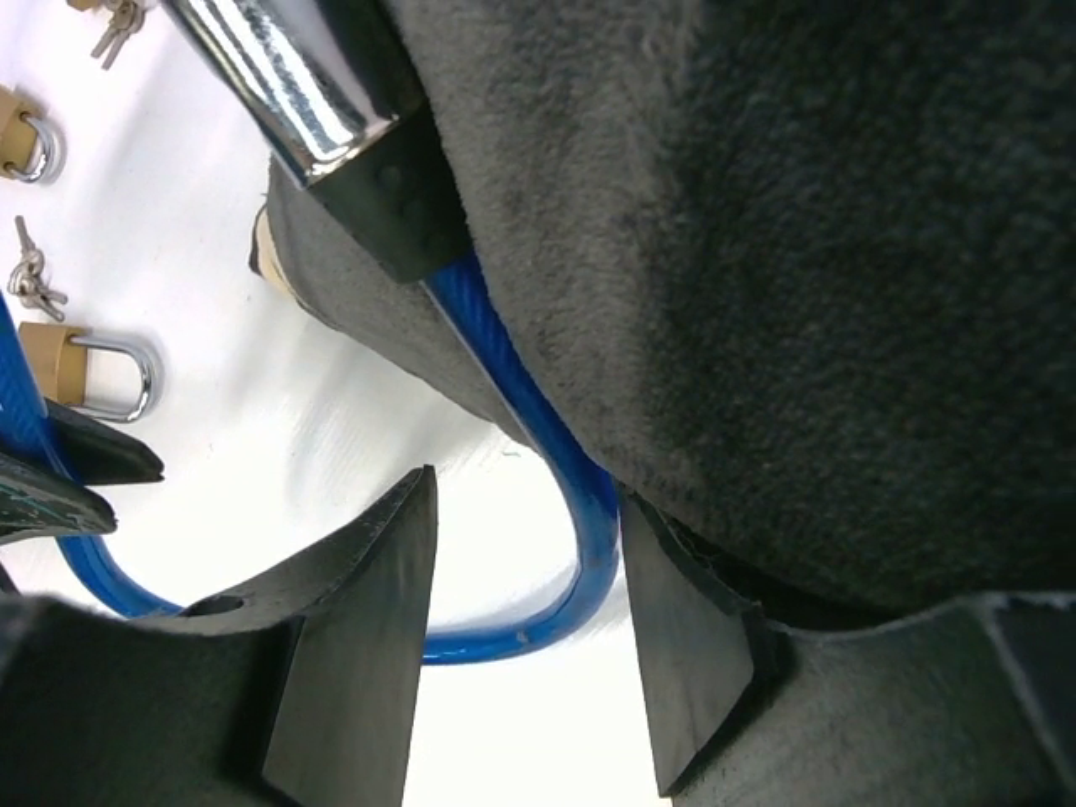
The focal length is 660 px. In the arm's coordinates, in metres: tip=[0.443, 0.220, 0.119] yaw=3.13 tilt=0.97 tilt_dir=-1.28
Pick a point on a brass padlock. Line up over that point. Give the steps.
Brass padlock: at (58, 348)
Going straight down, the gripper lands at: (645, 455)
Error right in the picture ≈ -0.341 m
Error up in the picture ≈ 0.054 m
Picture right, in the arm's axes = (cos(yaw), sin(yaw)) = (cos(3.13), sin(3.13)) = (-1.000, 0.012)
Picture up, in the arm's axes = (-sin(yaw), cos(yaw)) = (-0.012, -1.000)
Move = error right × picture right + error up × picture up = -0.341 × (-1.000, 0.012) + 0.054 × (-0.012, -1.000) = (0.340, -0.058) m
Target = tip + move = (0.443, 0.220) + (0.340, -0.058) = (0.783, 0.162) m
Distance to move = √(0.340² + (-0.058)²) = 0.345 m
Lined up before the move (within 0.02 m)? 0.345 ≥ 0.02, so no
